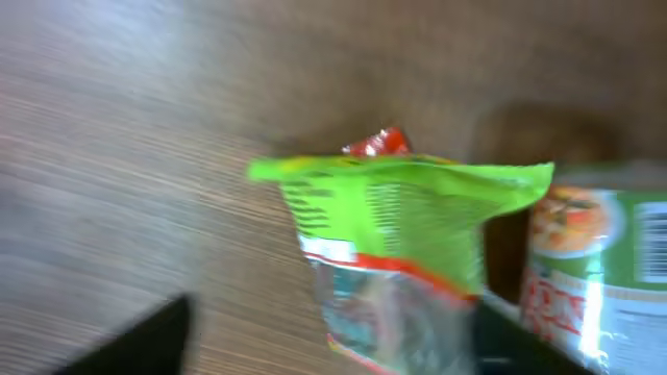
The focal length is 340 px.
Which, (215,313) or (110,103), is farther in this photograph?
(215,313)

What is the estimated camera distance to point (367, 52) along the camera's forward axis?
7.19 inches

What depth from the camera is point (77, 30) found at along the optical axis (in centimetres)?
18.9

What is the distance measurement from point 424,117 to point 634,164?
0.406 feet

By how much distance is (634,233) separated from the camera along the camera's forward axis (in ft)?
0.462

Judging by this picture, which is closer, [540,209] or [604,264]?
[604,264]

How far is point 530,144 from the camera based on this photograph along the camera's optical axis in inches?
7.58

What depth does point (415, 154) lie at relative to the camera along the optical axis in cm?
19.9

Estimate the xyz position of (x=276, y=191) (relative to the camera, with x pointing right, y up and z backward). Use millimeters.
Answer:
(-34, -3, -212)

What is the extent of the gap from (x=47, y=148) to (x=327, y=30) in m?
0.192

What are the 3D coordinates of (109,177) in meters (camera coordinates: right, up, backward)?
(-0.143, 0.006, -0.218)

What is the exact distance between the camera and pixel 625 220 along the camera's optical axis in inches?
5.58

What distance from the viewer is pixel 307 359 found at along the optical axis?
10.16 inches

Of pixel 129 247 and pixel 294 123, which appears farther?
pixel 129 247

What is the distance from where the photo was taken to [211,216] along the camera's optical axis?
0.222 meters

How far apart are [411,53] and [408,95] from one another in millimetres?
22

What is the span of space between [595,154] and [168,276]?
0.933 feet
